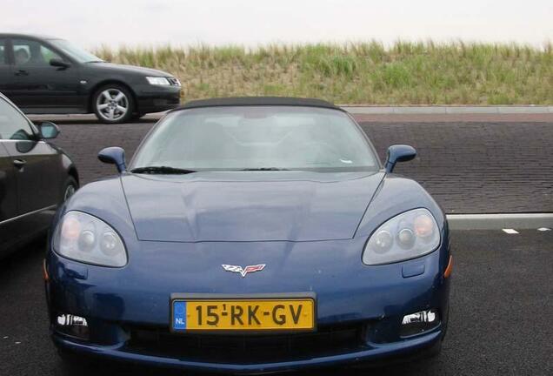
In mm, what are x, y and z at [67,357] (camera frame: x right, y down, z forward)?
(-865, 699, 3354)

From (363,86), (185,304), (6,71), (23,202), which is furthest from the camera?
(363,86)

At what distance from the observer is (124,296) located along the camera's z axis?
3.14m

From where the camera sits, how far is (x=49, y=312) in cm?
344

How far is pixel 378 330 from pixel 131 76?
1154cm

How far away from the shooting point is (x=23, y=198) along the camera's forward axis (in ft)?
18.4

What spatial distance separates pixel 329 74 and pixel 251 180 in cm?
1920

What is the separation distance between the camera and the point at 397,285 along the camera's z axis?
322cm

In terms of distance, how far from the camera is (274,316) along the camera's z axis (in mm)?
3041

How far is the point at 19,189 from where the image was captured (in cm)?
554

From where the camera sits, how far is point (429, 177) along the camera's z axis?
9695 millimetres

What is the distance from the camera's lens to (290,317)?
10.0 feet

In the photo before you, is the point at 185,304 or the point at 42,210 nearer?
the point at 185,304

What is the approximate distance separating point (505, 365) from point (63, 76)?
1192 centimetres

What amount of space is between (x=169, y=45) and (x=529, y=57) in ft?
36.2

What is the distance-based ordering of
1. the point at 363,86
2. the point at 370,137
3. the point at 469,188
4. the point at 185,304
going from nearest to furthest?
the point at 185,304 < the point at 469,188 < the point at 370,137 < the point at 363,86

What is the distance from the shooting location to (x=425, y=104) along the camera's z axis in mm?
18359

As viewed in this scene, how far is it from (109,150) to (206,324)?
207 cm

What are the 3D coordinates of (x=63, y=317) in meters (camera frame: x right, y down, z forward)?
(-0.88, 0.53, 3.32)

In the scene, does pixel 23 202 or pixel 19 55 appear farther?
pixel 19 55

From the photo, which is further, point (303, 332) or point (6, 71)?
point (6, 71)

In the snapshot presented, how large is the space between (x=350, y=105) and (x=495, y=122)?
4843mm

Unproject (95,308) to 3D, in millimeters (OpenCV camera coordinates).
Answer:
(-715, 475, 3197)
